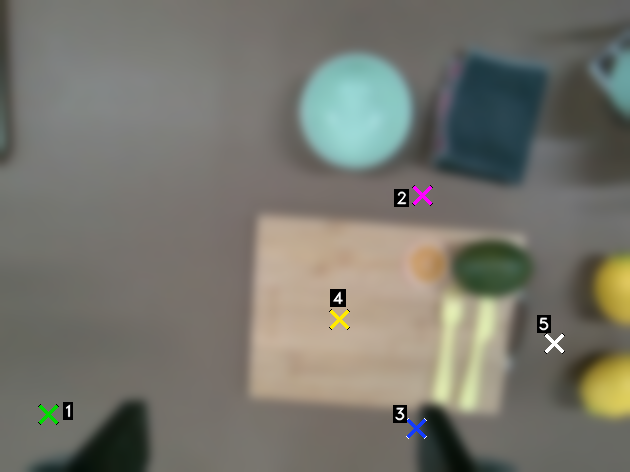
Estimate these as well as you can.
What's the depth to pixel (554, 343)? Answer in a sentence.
It's about 23.3 in away.

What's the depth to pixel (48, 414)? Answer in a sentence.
It's 24.3 in away.

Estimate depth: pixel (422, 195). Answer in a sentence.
It's about 22.5 in away.

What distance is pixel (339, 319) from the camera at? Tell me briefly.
22.8 in from the camera.

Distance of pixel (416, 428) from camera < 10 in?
no

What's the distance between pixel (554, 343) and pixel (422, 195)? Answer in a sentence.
It's about 10.4 in.

